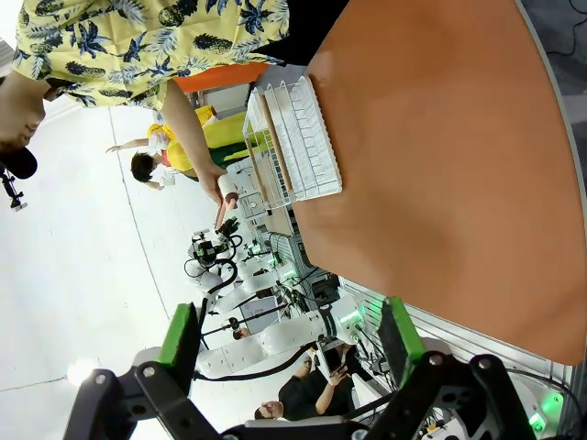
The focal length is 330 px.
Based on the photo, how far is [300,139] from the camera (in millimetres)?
1017

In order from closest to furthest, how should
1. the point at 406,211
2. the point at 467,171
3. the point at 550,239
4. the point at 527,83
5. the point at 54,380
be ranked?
1. the point at 527,83
2. the point at 550,239
3. the point at 467,171
4. the point at 406,211
5. the point at 54,380

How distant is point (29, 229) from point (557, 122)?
216.30 inches

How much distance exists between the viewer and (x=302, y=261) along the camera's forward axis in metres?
2.287

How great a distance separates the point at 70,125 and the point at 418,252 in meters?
5.441

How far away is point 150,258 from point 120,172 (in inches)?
52.92

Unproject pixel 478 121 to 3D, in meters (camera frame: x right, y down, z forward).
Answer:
(0.227, -0.130, 0.352)

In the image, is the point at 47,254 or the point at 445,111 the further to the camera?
the point at 47,254

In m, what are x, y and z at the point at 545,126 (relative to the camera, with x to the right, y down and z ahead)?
(0.257, -0.102, 0.260)

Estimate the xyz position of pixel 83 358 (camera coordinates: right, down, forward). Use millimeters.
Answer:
(-3026, 1898, 3818)

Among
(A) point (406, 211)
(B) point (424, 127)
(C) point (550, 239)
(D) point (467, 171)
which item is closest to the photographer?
(C) point (550, 239)

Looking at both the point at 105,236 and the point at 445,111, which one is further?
the point at 105,236

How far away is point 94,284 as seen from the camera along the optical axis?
4.064m

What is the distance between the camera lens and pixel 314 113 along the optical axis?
2.696 feet

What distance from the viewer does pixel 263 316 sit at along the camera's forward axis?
314.6 cm

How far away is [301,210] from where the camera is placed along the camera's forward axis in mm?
1285

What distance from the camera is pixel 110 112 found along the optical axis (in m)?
4.433

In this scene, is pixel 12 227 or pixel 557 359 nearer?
pixel 557 359

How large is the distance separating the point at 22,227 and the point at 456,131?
5439mm

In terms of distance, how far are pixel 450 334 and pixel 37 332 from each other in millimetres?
5207

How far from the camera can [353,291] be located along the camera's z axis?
4.031 feet

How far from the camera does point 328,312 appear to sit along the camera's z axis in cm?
124.0

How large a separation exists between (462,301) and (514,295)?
0.397 feet
